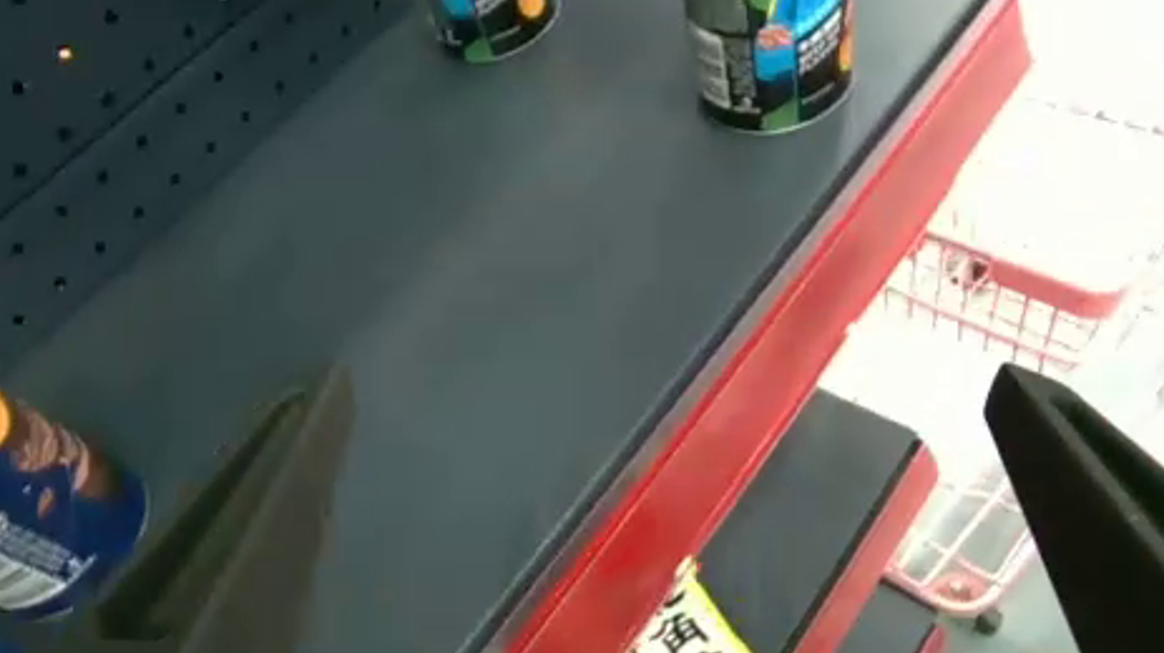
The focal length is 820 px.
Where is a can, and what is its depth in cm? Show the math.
Pixel: (770, 8)
Edge pixels: (695, 46), (853, 46)
Apparent span = 853 - 695 = 158 px
True span ≈ 6.3 cm
Distance from the camera = focal length * true span / apparent span = 820 * 6.3 / 158 = 32.7 cm
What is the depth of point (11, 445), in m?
0.269
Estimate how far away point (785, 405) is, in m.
0.313
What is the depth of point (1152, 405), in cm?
123.1
